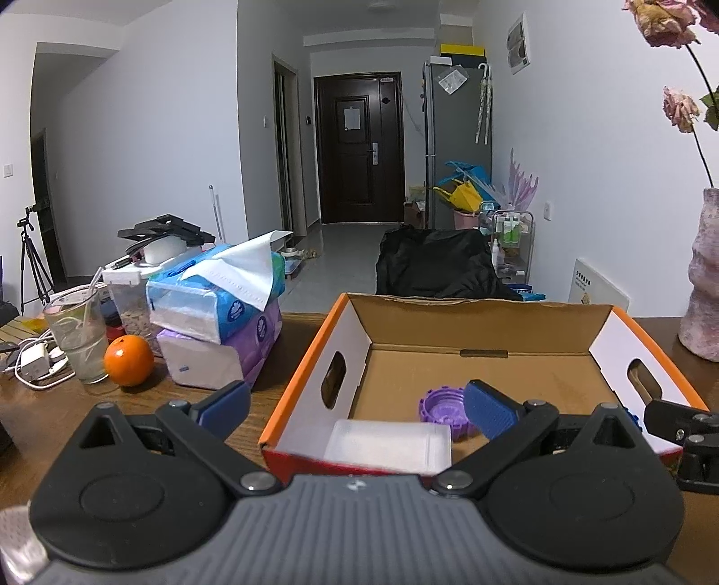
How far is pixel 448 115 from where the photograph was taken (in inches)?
96.00

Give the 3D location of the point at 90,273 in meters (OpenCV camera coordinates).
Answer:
(-2.990, -0.299, 2.873)

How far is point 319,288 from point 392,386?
2.264 metres

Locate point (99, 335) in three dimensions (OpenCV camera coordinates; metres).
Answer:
(-0.330, 0.046, 0.333)

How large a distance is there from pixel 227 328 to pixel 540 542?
0.301m

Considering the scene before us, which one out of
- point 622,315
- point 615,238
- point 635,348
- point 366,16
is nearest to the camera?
point 635,348

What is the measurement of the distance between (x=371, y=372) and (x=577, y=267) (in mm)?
1271

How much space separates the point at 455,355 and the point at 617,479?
0.334 meters

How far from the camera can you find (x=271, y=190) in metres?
3.050

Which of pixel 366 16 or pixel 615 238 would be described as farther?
pixel 366 16

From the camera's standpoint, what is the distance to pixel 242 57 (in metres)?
2.077

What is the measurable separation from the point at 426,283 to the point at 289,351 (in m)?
1.069

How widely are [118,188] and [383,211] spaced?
11.081ft

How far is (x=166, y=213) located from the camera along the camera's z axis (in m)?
2.526

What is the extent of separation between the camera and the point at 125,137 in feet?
7.376

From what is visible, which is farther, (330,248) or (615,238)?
(330,248)

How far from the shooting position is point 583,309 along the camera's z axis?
32.7cm

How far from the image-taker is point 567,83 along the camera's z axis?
1.060 metres

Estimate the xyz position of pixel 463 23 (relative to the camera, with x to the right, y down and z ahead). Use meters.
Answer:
(1.097, -2.861, 2.464)

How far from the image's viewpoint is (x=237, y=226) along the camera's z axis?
2.559 m

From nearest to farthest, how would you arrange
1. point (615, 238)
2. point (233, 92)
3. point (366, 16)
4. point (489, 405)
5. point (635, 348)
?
1. point (489, 405)
2. point (635, 348)
3. point (615, 238)
4. point (233, 92)
5. point (366, 16)

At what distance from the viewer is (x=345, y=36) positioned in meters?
3.390
